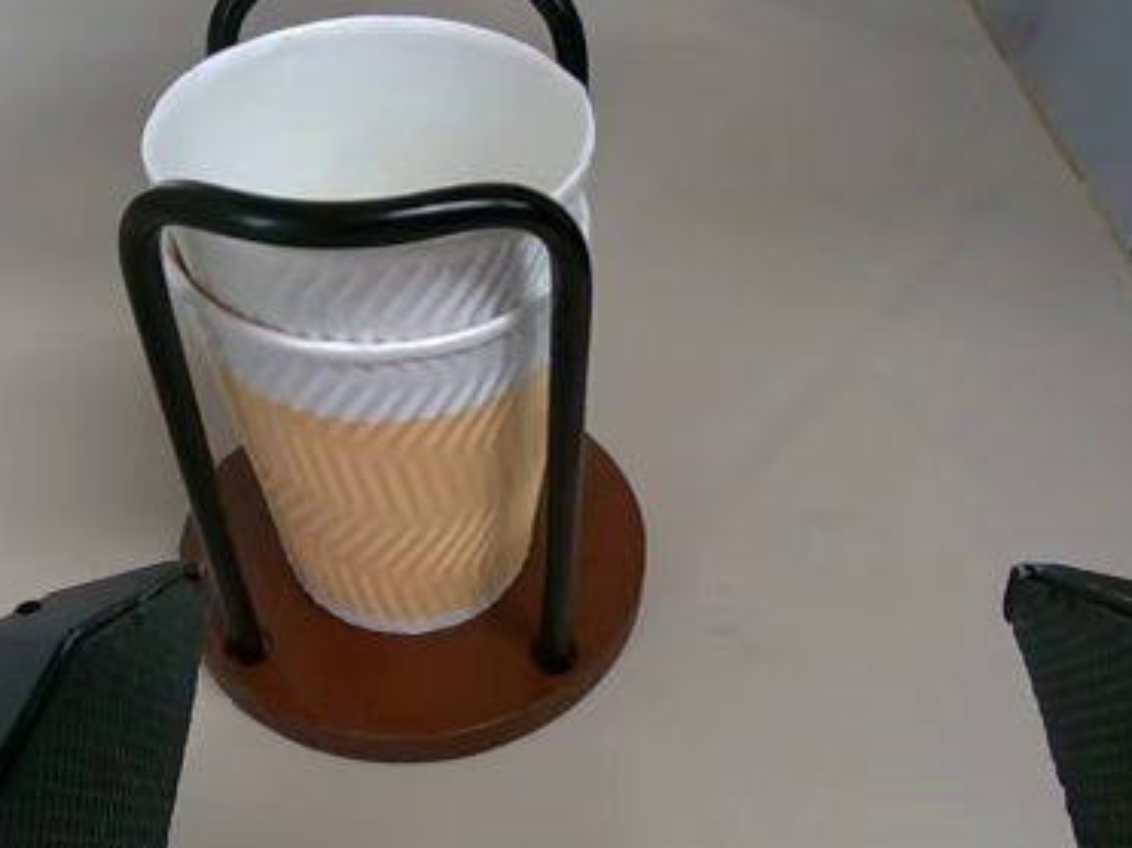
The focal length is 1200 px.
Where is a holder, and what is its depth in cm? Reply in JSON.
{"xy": [358, 693], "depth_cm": 23.9}
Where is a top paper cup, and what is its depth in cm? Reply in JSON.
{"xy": [364, 105], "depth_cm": 21.6}
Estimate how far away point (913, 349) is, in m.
0.32
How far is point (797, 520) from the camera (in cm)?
28.1
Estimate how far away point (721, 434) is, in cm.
29.8
